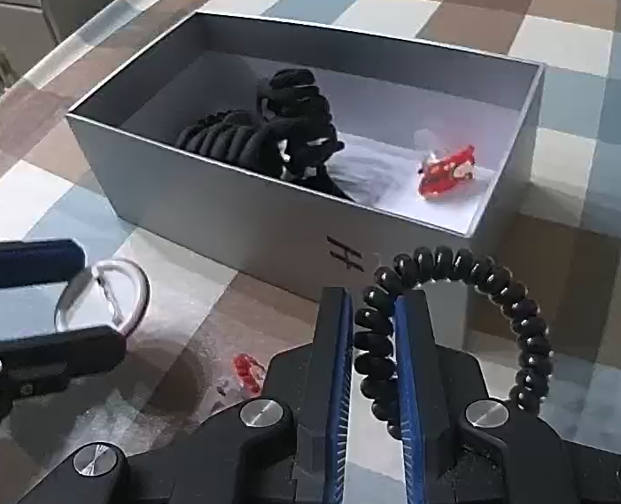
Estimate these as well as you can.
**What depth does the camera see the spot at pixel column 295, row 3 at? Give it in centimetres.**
39.8 cm

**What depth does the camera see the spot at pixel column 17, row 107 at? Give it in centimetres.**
36.6 cm

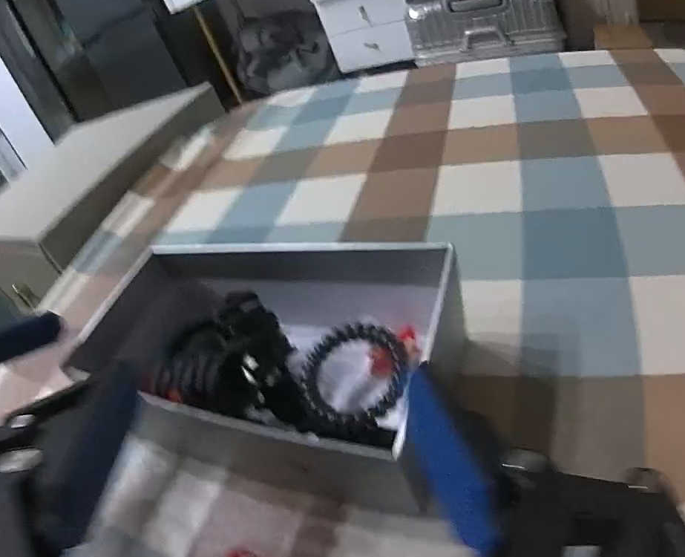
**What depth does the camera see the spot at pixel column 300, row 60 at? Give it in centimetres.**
183.1 cm

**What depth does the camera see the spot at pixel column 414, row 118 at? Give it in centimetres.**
43.5 cm

